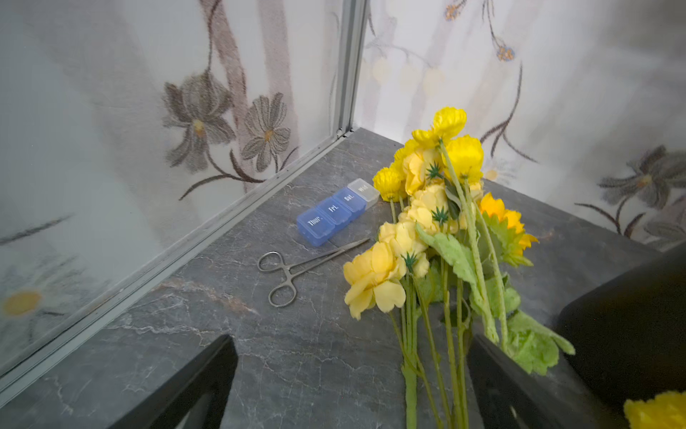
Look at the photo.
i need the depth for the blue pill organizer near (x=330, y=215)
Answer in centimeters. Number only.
27.5

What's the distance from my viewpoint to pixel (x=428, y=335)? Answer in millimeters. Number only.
210

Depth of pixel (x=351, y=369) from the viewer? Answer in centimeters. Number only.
19.0

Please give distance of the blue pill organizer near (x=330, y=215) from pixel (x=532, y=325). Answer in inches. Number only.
7.7

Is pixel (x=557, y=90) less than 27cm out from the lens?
no

